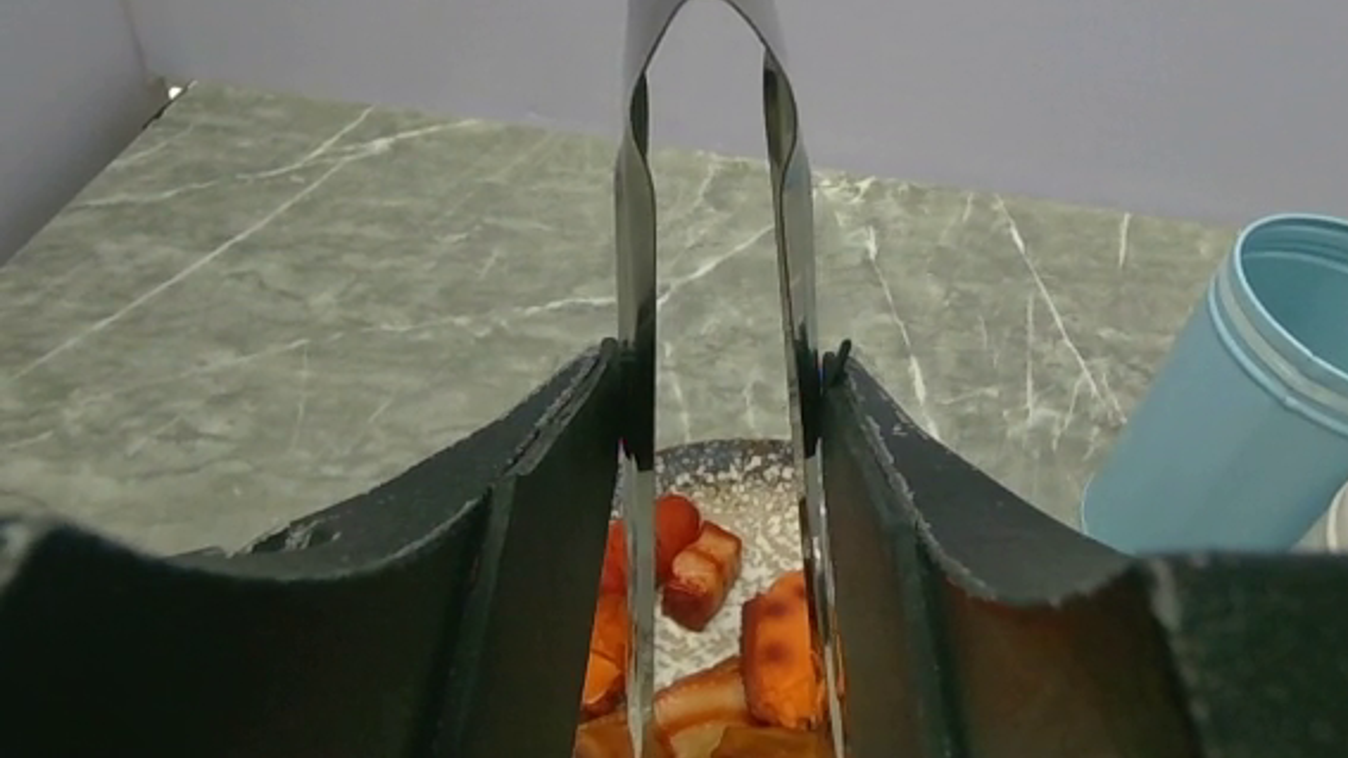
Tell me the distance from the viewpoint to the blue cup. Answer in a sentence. It's about 39.6cm away.
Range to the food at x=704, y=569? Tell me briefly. Depth: 35.2cm.
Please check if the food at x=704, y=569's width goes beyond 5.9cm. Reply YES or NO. NO
